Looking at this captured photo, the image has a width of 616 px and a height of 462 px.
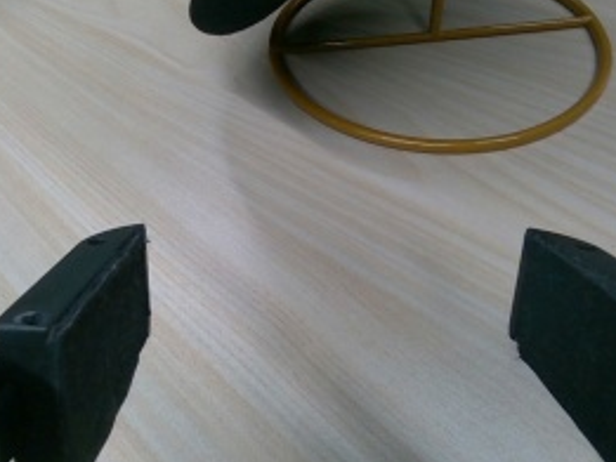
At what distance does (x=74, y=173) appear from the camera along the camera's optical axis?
20.6 centimetres

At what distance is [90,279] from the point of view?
0.241ft

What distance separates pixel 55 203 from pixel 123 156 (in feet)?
0.11

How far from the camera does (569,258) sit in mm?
87

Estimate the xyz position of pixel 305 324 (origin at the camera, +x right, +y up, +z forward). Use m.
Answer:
(-0.001, -0.029, 0.163)

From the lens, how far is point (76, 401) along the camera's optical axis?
0.217 ft

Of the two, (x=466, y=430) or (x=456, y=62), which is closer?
(x=466, y=430)

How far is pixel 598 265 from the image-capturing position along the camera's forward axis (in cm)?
8.4

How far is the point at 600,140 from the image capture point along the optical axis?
0.670 ft

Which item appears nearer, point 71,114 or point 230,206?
point 230,206

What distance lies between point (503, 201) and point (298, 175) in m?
0.08

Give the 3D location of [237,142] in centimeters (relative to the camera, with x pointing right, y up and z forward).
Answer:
(-3.0, 3.7, 21.3)

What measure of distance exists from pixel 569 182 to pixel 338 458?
0.424 ft

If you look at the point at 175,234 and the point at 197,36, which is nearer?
the point at 175,234

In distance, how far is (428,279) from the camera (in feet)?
0.56

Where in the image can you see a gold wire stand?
(440,60)

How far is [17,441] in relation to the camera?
0.06 m

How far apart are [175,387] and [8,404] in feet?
0.30
